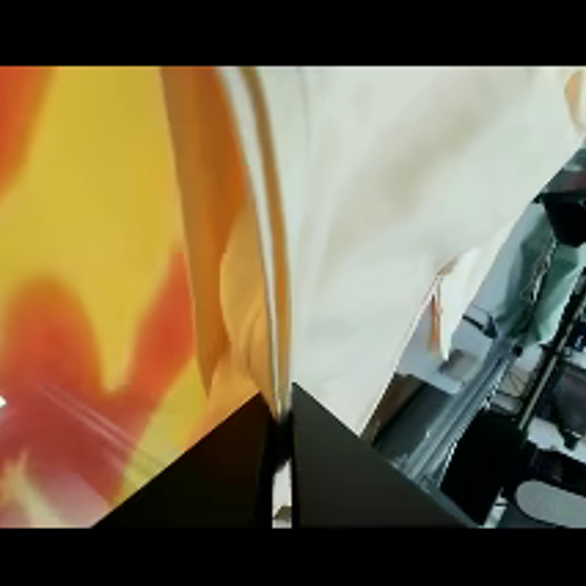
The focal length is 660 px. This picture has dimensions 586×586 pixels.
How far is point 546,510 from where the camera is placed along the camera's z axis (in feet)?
2.609

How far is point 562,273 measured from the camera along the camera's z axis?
97.2 centimetres

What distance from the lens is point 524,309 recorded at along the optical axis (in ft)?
3.222

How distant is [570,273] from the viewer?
971 millimetres

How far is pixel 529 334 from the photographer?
104.9 cm

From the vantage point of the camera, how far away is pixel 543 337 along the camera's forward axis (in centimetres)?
105.4

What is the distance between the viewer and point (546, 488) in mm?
813

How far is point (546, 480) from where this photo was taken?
821 mm

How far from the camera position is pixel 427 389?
27.53 inches
